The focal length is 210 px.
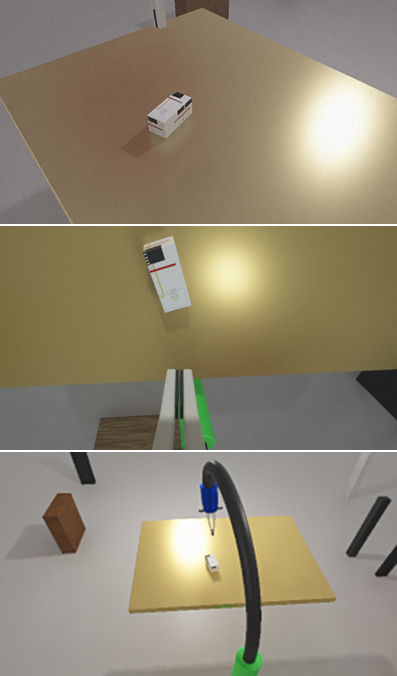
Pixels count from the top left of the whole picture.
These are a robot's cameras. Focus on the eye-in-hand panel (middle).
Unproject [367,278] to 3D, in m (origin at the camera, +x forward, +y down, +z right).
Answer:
(0.343, -0.092, 0.256)

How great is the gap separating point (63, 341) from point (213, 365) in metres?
0.27

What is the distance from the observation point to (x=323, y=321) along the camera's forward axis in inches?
15.10

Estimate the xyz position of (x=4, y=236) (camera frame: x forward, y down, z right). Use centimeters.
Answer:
(21.5, -11.8, -22.6)

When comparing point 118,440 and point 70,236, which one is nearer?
point 70,236

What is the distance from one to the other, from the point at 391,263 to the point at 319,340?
151mm

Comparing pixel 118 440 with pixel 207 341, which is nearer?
pixel 207 341

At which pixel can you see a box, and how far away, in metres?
[167,274], 0.241 metres

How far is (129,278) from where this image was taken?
0.27 meters

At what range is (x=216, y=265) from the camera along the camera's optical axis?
285 millimetres

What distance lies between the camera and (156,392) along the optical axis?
1.49 metres

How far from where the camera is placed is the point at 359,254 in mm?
315

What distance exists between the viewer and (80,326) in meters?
0.30

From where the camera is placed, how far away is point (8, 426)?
4.807 ft

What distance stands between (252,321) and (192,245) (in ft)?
0.53

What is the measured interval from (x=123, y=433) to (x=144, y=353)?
1.41 meters

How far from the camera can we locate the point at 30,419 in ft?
4.78
